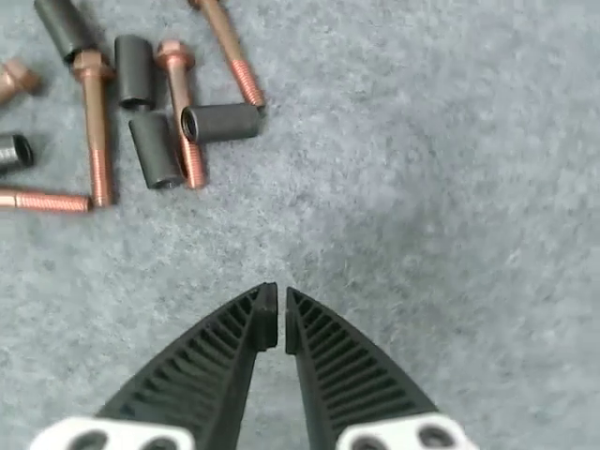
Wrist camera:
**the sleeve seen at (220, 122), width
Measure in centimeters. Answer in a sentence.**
To grasp the sleeve seen at (220, 122), the gripper must open about 1.7 cm.

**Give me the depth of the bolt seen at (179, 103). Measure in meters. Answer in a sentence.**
The z-distance from the camera to the bolt seen at (179, 103) is 0.213 m.

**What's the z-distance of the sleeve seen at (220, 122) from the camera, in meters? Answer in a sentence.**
In camera coordinates, the sleeve seen at (220, 122) has a depth of 0.203 m.

